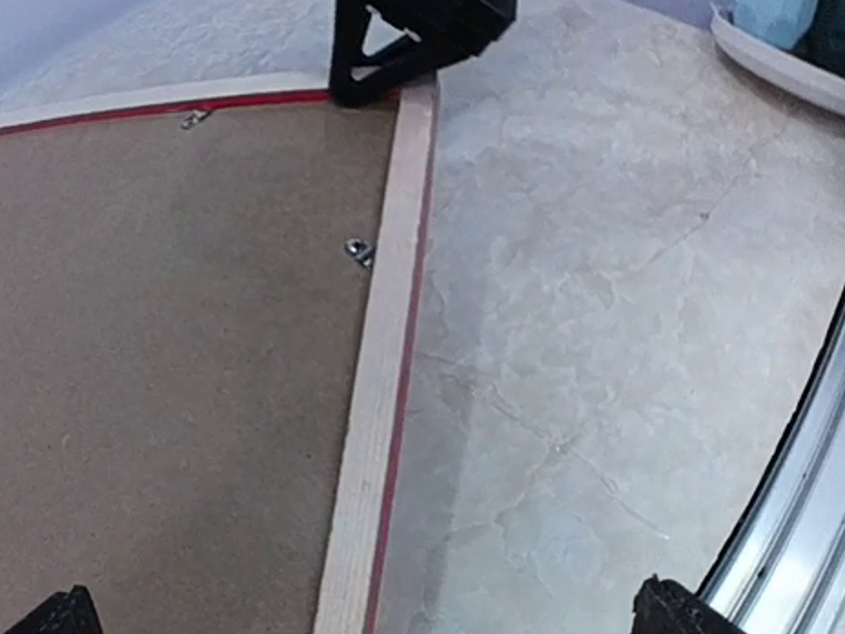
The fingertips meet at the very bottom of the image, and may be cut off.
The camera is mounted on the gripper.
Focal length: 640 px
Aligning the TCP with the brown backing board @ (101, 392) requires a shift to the left.
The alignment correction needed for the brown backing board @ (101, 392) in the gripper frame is 4.2 in to the left and 2.2 in down.
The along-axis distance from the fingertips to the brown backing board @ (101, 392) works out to 6.0 in.
